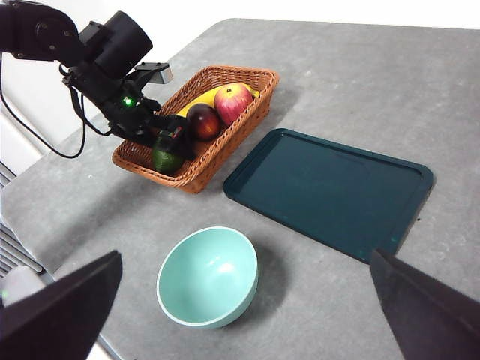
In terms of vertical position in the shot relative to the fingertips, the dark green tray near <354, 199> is further up.
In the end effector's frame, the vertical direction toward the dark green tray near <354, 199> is down.
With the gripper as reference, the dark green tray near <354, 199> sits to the right.
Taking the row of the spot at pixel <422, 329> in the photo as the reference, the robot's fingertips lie above it.
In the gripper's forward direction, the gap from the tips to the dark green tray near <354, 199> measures 31.4 centimeters.
